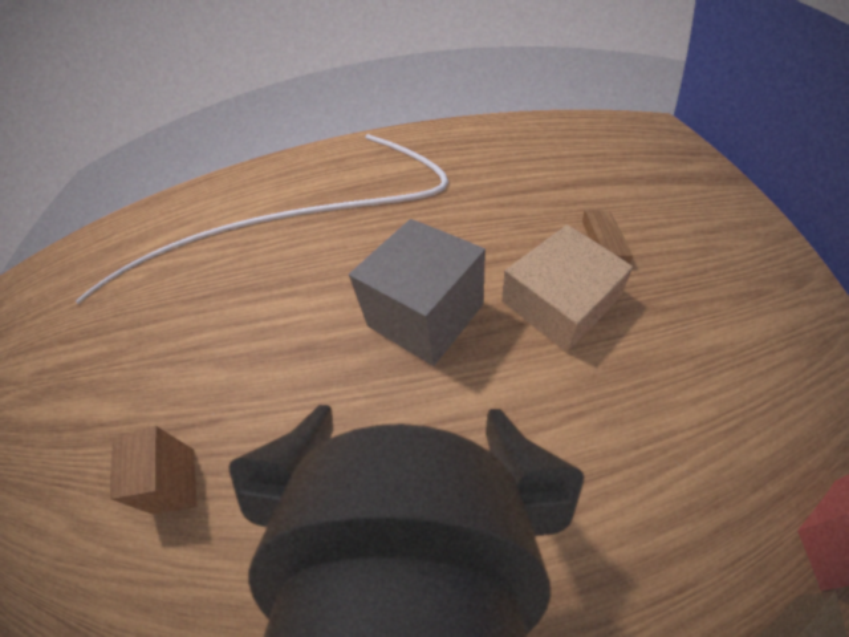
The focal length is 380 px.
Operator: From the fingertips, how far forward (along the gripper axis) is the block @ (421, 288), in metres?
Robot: 0.066 metres
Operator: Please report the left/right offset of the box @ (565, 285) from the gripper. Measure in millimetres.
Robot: right: 95 millimetres
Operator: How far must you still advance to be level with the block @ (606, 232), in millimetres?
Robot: 146 millimetres
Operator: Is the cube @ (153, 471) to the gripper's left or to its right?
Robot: left
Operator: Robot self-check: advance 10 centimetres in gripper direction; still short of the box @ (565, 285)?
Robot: nope
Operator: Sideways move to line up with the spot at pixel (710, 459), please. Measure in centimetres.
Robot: right: 18.1 centimetres
